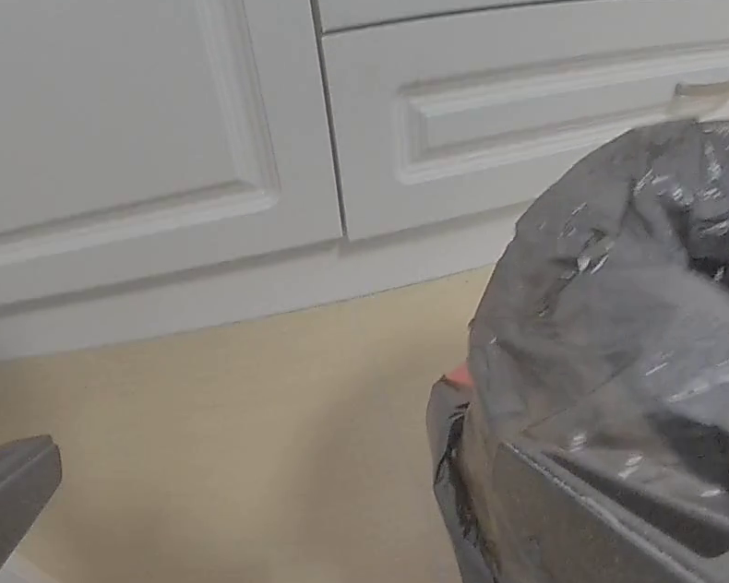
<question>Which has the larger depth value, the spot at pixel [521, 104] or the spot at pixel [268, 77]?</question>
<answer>the spot at pixel [521, 104]</answer>
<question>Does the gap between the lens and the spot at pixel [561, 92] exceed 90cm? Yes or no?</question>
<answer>no</answer>
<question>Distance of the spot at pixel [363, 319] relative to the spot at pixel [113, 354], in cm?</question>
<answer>24.7cm</answer>
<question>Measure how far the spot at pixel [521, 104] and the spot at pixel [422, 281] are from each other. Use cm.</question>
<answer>19.6cm</answer>
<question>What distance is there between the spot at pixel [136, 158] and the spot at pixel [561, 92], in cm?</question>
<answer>35.5cm</answer>
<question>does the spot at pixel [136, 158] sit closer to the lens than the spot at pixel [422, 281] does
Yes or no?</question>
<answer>yes</answer>
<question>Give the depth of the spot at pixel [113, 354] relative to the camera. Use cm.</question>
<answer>43.3cm</answer>
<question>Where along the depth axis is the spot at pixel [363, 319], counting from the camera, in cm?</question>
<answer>46.0cm</answer>
